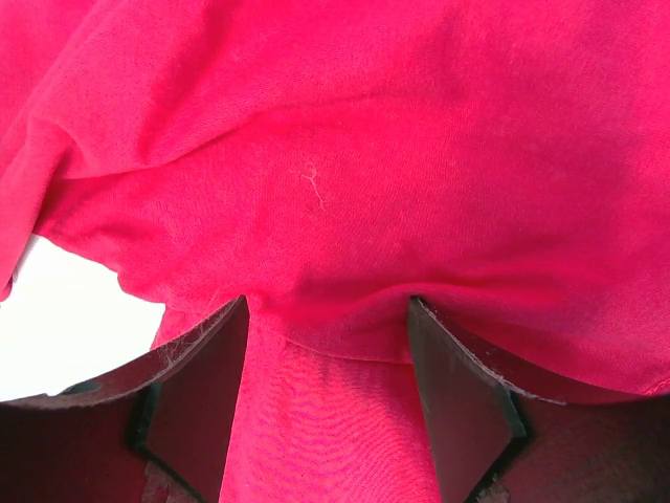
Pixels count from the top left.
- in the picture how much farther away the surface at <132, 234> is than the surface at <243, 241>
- 2.7 cm
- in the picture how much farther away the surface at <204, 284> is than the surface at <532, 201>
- 5.3 cm
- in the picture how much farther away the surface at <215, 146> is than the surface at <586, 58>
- 5.8 cm
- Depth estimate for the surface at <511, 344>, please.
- 13.6 cm
